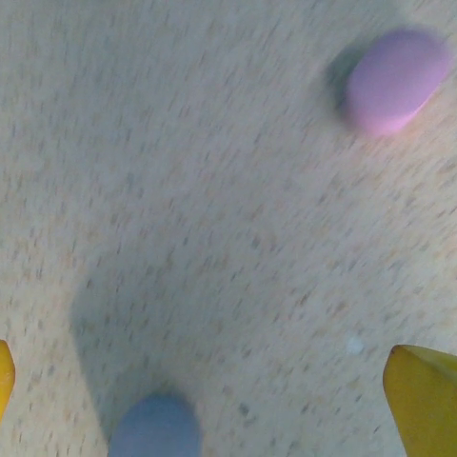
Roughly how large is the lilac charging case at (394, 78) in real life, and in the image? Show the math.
Real size ≈ 6.0 cm
Edges: (357, 128), (430, 33)
Apparent size = √((430 - 357)² + (128 - 33)²) = 120 px
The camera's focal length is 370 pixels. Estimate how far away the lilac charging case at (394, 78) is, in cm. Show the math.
Depth = focal length × real size / apparent size = 370 × 6.0 / 120 = 18.5 cm
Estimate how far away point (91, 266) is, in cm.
21.4
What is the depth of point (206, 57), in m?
0.24
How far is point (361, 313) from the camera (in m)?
0.19
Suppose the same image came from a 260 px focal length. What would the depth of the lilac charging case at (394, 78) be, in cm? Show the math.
Depth = focal length × real size / apparent size = 260 × 6.0 / 120 = 13.0 cm
